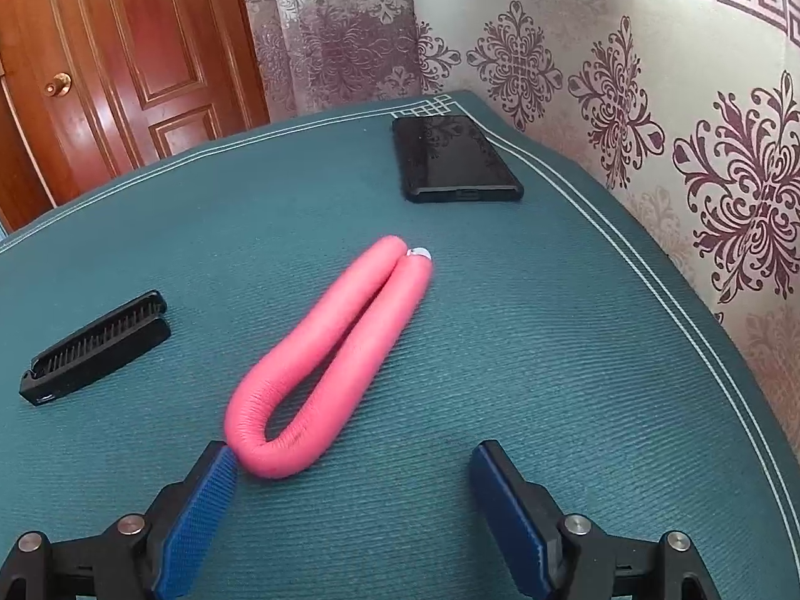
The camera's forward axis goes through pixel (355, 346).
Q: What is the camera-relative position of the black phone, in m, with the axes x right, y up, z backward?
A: (0.074, 0.134, -0.246)
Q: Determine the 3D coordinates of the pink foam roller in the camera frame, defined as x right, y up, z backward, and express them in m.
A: (-0.010, -0.005, -0.145)
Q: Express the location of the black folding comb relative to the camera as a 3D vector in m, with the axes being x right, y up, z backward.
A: (-0.125, -0.002, -0.161)
